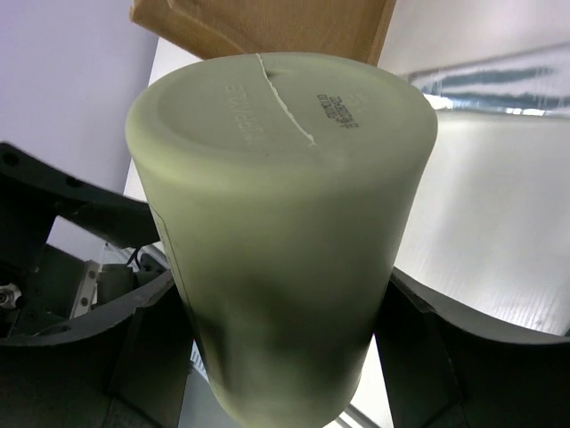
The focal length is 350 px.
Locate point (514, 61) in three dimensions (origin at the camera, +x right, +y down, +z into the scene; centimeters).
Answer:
(20.7, -14.4, 31.6)

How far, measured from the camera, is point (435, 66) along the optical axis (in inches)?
15.23

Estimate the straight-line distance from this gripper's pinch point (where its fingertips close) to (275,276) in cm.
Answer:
8.2

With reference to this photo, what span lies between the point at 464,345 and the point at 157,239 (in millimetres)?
223

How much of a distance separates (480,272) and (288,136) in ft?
1.131

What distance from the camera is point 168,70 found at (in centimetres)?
77.4

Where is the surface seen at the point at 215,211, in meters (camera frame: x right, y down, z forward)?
(-0.012, -0.001, 0.059)

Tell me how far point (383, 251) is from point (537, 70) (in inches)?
13.28

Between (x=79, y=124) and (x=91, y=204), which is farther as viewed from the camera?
(x=79, y=124)

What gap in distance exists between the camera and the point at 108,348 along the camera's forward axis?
71 mm

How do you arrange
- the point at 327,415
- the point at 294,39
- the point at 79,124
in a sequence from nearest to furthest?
the point at 327,415 < the point at 294,39 < the point at 79,124

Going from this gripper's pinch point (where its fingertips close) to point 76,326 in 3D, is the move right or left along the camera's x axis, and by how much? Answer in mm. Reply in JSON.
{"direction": "left", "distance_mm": 46}

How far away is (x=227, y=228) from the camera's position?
0.200 feet

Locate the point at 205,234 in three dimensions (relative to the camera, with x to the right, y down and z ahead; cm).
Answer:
(-1.5, 0.3, 6.4)

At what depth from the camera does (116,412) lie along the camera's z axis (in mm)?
74

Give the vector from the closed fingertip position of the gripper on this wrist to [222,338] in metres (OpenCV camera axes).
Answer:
(-0.015, 0.011, -0.061)

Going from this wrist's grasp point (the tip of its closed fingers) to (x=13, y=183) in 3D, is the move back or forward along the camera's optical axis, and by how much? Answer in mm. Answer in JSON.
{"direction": "forward", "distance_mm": 47}

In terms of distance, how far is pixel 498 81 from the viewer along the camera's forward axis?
0.322 m

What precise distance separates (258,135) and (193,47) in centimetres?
34.2

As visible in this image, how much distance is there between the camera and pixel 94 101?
79.9 cm

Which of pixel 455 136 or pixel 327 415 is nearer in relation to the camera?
pixel 327 415

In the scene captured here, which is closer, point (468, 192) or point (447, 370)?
point (447, 370)

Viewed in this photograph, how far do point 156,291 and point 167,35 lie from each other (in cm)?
31.4

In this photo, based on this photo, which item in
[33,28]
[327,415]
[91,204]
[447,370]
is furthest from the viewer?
[33,28]

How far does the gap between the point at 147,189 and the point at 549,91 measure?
14.39 inches

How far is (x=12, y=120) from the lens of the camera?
70.4cm

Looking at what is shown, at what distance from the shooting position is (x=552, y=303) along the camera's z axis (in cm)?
30.4
